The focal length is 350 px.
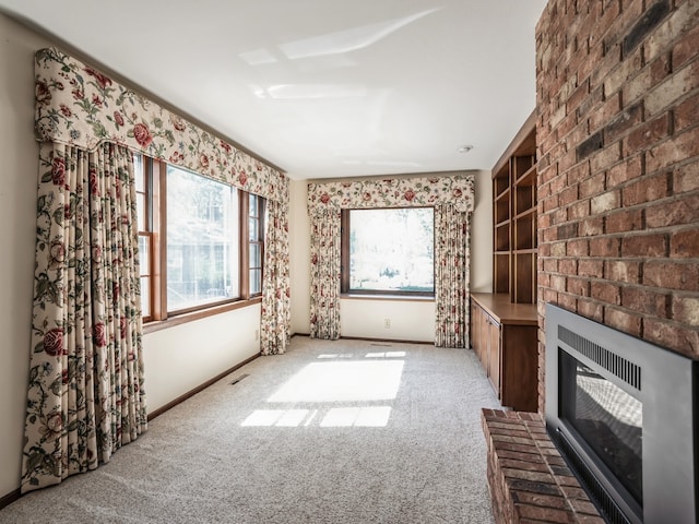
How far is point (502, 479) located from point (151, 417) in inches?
100

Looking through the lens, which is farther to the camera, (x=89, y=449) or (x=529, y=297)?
(x=529, y=297)

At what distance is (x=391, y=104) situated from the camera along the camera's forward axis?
8.71 ft

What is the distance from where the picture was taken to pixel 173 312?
10.1 ft

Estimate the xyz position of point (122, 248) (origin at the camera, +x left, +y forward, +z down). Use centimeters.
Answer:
(151, 233, -9)

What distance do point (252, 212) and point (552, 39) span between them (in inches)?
139

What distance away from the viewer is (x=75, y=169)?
2.03 m

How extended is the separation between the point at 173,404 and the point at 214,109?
2437mm

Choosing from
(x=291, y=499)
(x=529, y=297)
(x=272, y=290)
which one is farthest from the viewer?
(x=272, y=290)

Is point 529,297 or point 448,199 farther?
point 448,199

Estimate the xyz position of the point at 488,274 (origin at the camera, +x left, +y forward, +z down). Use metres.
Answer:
(-1.89, 4.76, 0.17)

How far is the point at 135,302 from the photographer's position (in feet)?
7.97

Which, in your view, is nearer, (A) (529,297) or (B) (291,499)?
(B) (291,499)

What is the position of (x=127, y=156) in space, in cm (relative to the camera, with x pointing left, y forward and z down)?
(151, 238, -71)

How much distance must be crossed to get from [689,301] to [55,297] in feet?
8.62

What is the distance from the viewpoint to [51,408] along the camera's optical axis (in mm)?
1893

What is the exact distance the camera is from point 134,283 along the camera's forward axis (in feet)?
7.97

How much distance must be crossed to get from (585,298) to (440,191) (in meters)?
3.60

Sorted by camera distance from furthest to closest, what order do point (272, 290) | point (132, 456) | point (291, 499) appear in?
point (272, 290), point (132, 456), point (291, 499)

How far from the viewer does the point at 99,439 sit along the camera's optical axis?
7.09 ft

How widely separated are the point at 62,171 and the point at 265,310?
2.74 meters

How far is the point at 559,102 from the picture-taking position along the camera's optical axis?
1.56 metres

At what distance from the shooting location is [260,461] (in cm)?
217
